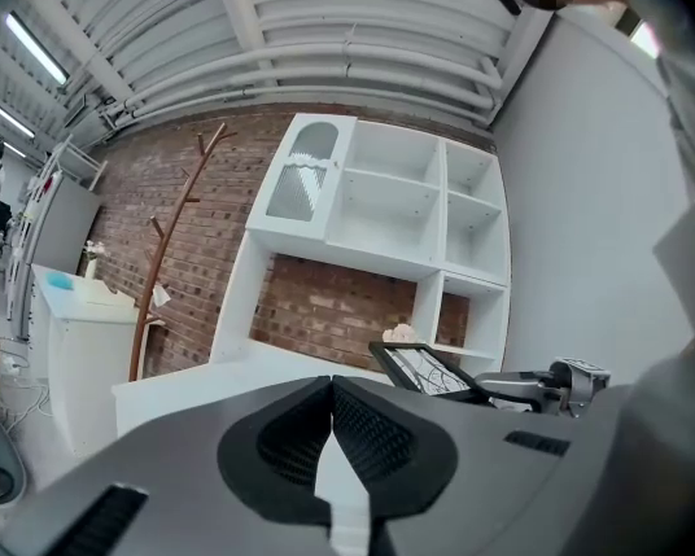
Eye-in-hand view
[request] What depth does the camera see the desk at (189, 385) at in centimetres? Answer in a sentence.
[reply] It's roughly 39.5 cm from the lens.
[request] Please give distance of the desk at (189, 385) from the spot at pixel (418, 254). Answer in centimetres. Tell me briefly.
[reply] About 96.8 cm, straight-line.
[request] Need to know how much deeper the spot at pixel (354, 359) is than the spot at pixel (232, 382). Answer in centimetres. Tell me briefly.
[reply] Looks like 37.6 cm.
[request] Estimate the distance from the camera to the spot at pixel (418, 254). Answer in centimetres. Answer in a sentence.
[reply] Its depth is about 87.0 cm.
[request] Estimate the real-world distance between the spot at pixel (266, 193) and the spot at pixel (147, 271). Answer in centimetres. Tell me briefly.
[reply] Around 111.6 cm.
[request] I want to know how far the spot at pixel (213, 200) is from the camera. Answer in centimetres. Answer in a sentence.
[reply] I'd estimate 105.1 cm.
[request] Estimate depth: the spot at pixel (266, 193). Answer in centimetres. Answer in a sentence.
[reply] The depth is 68.6 cm.
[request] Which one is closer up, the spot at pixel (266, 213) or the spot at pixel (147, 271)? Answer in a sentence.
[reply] That would be the spot at pixel (266, 213).
